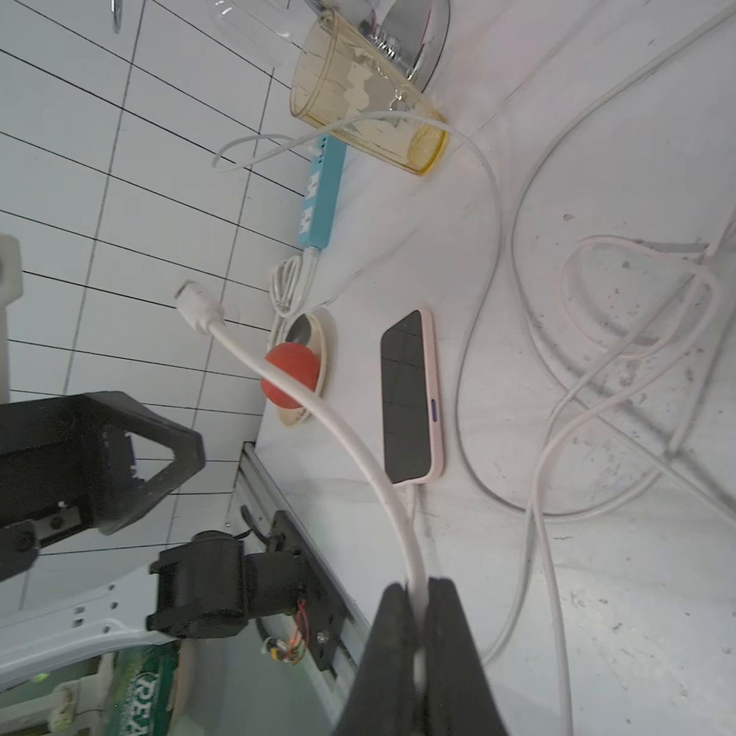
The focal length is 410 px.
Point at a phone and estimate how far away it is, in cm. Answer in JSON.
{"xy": [413, 438], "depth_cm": 37.3}
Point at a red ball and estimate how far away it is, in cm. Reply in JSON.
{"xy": [290, 356], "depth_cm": 53.1}
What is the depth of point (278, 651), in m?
0.48
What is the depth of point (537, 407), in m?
0.29
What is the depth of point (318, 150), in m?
0.61
